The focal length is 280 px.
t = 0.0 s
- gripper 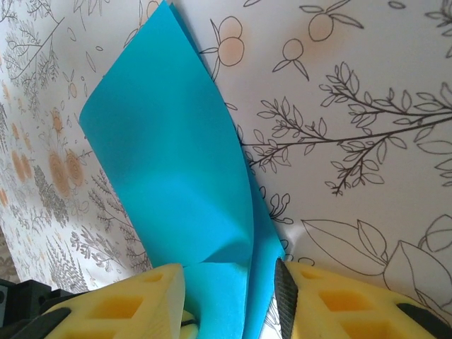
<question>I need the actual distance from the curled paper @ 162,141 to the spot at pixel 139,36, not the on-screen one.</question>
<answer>1.8 inches</answer>
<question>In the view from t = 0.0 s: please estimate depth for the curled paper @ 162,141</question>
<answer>4.9 inches</answer>
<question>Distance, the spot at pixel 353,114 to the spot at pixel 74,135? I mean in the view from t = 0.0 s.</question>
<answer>7.5 inches</answer>
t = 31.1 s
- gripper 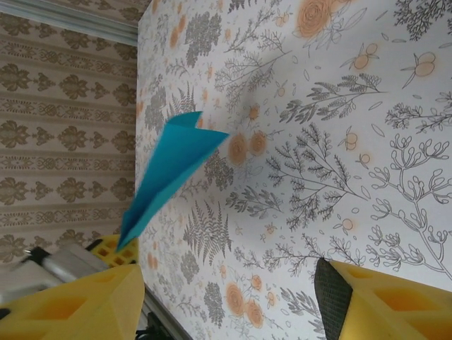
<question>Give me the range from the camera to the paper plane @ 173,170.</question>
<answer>10.4 inches</answer>
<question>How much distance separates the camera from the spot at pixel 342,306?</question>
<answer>3.0 inches</answer>
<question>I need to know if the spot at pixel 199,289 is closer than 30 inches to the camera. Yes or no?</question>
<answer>Yes</answer>
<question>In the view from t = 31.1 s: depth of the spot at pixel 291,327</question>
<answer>10.8 inches</answer>
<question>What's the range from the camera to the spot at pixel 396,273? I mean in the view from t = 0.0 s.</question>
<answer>2.9 inches</answer>
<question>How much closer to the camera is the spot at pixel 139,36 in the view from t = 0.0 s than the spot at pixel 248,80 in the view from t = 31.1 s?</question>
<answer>8.8 inches</answer>
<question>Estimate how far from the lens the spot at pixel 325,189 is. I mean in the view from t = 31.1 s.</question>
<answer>9.6 inches</answer>
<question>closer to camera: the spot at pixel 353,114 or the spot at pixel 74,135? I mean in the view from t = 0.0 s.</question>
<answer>The spot at pixel 353,114</answer>
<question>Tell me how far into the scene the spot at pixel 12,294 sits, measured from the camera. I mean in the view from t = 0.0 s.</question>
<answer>6.0 inches</answer>
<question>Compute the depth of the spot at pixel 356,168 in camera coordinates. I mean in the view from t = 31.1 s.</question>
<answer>8.6 inches</answer>
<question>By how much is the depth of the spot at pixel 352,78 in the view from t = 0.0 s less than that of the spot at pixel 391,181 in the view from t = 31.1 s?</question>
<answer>5.0 inches</answer>
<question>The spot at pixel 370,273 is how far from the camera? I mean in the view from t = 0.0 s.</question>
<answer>3.1 inches</answer>
